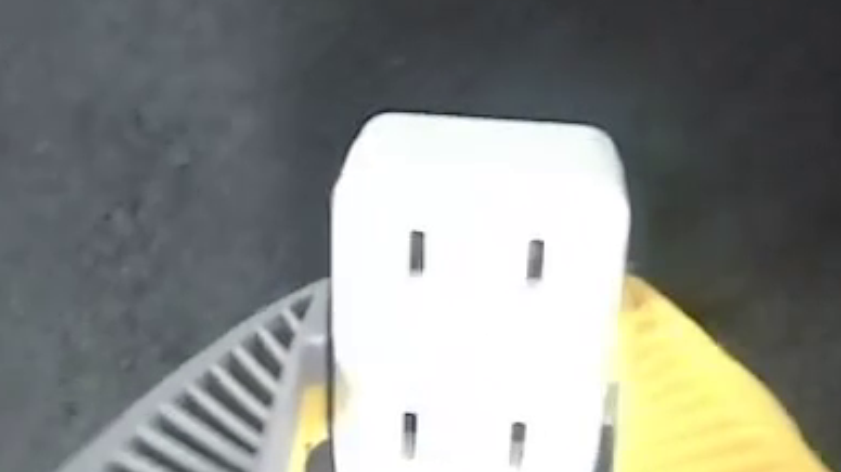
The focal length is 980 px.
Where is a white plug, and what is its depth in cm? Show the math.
Pixel: (480, 228)
Opposite edges: (332, 336), (611, 355)
Apparent size = sqrt((611 - 332)^2 + (355 - 336)^2) = 280 px
True size ≈ 3.1 cm
Depth = focal length * true size / apparent size = 980 * 3.1 / 280 = 10.8 cm
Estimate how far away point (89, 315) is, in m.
0.122
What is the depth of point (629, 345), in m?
0.109
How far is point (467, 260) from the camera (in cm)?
10.5
